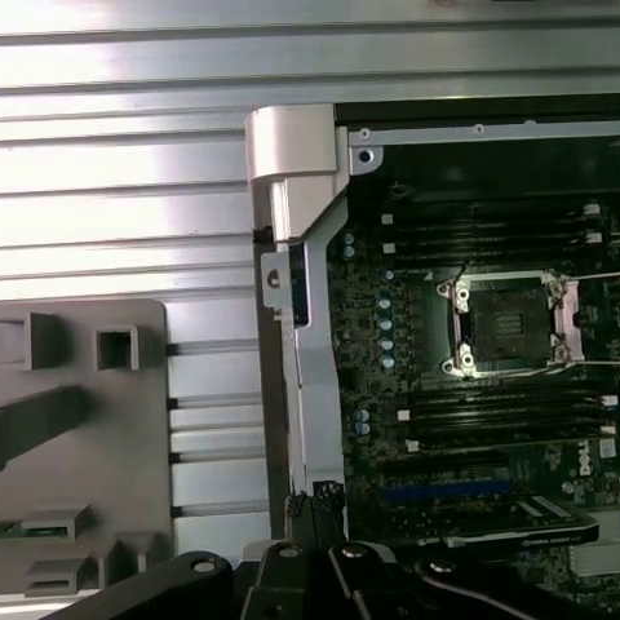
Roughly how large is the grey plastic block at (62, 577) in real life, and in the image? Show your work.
Physical span ≈ 4.0 cm
Edges: (26, 580), (88, 575)
Apparent span = √((88 - 26)² + (580 - 575)²) = 62 px
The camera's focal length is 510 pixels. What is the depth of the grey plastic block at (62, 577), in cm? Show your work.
Depth = focal length · physical span / apparent span = 510 · 4.0 / 62 = 32.9 cm
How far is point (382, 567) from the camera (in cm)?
10.6
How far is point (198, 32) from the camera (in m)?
0.387
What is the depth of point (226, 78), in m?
0.387
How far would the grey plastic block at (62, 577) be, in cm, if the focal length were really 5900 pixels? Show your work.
Depth = focal length · physical span / apparent span = 5900 · 4.0 / 62 = 380.6 cm
